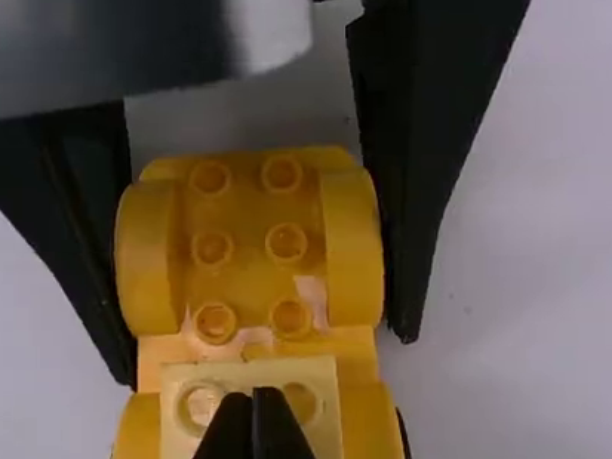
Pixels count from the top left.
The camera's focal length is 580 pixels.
how far forward along the gripper's axis is the yellow plastic block seen at (x=196, y=388) relative to the finger tips
(Unit: inches) Tell me briefly.
Answer:
0.3 in from the fingertips.
Should you shift left or right to be lined up with the yellow plastic block seen at (x=196, y=388)? Tell me briefly.
Answer:
I'd say left.
